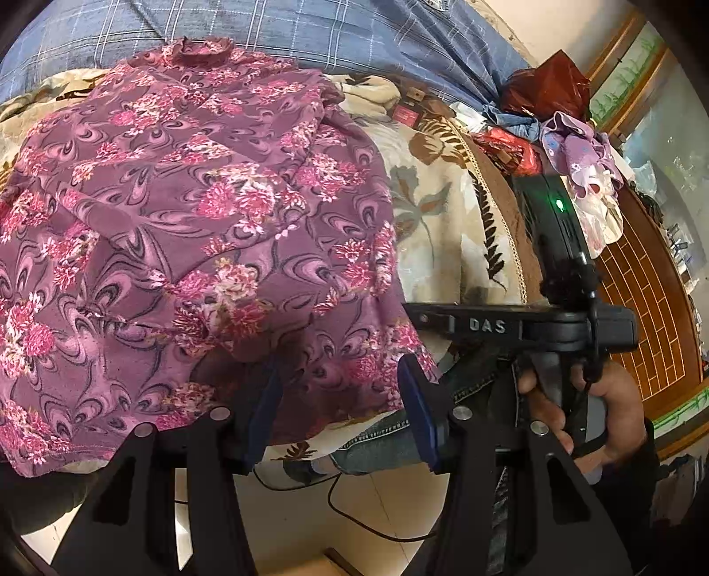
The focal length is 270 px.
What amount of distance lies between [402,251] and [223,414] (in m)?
0.204

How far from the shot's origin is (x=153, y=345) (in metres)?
0.119

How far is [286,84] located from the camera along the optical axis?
0.868ft

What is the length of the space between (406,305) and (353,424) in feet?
0.413

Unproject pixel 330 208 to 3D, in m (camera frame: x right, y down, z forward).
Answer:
(-0.009, -0.068, 0.220)

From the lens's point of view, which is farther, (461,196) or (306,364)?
(461,196)

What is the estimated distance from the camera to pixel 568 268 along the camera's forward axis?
0.104 metres

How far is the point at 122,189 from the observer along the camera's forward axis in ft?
0.410

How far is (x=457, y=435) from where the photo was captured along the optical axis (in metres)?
0.070

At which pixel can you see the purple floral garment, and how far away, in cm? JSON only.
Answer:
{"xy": [190, 247], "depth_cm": 11.5}

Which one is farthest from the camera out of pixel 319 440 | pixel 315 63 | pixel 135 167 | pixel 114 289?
pixel 315 63

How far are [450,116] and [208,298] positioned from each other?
1.937ft

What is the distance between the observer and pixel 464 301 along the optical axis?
270 millimetres

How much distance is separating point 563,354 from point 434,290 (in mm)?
137

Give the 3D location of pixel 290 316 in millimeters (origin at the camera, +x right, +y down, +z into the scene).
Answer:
(-27, 14, 142)

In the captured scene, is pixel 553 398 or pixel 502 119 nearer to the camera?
pixel 553 398

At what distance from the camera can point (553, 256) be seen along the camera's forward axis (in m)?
0.111

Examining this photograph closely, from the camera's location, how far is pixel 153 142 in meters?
0.159

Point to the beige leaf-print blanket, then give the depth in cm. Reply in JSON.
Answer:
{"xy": [443, 230], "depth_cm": 27.8}
